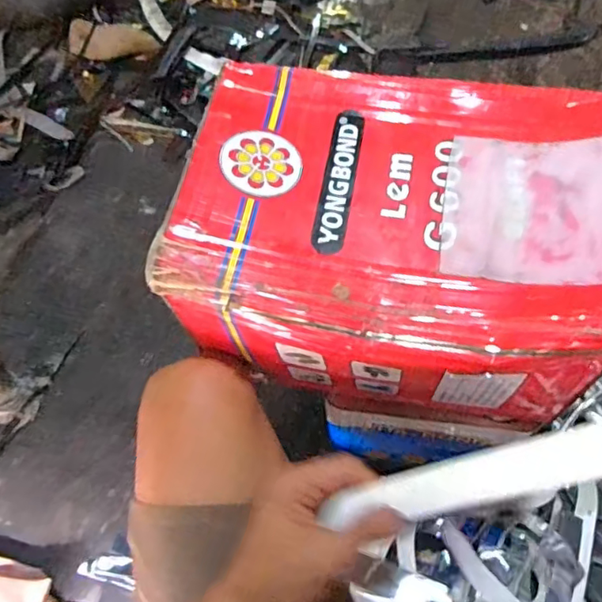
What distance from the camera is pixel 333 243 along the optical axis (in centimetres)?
43.4

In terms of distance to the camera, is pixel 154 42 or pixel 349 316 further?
pixel 154 42

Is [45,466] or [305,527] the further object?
[45,466]

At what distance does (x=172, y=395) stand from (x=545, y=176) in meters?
0.36

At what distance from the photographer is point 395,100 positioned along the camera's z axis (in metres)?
0.48

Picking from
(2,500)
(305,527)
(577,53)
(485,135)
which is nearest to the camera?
(305,527)

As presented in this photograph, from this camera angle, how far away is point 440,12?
1.28 meters

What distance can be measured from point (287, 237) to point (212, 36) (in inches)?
39.92

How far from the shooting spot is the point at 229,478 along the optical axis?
0.49 meters

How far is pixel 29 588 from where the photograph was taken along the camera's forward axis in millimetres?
689

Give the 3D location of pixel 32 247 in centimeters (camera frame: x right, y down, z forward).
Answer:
(-48.0, -10.2, 104.2)

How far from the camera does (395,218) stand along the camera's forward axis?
441mm

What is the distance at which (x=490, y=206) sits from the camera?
429mm

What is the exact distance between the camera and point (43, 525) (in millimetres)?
791

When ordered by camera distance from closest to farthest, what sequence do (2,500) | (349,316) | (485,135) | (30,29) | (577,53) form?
(349,316) → (485,135) → (2,500) → (577,53) → (30,29)

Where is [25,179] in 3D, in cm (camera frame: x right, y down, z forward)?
(-52.0, -23.8, 109.6)

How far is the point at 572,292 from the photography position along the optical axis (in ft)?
1.23

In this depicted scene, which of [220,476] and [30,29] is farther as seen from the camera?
[30,29]

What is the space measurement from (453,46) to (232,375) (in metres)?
1.07

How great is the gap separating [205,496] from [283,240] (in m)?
0.23

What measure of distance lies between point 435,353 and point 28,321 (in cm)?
77.2

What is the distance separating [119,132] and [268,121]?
2.459 ft

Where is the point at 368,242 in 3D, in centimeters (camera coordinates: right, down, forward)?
(5.6, -4.8, 43.4)
